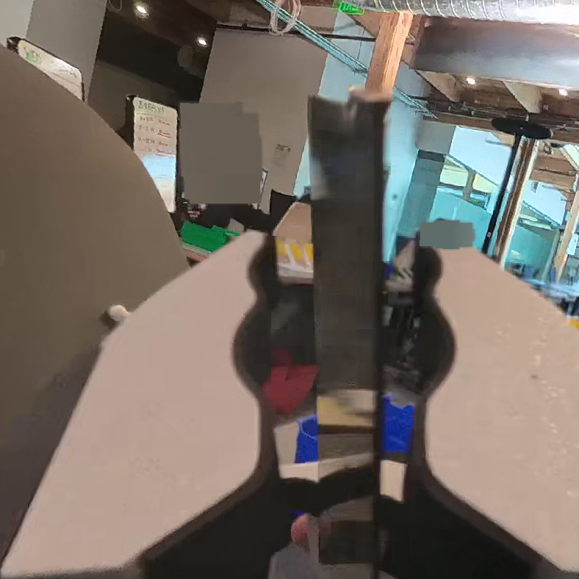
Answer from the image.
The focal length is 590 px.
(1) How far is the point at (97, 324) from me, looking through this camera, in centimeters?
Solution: 36.4 cm
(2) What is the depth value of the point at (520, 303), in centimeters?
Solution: 9.9 cm
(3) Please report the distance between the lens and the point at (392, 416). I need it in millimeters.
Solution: 724 mm
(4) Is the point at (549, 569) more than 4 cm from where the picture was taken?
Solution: Yes
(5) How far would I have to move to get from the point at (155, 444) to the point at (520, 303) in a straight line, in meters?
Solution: 0.063 m
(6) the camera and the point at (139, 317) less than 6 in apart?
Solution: Yes
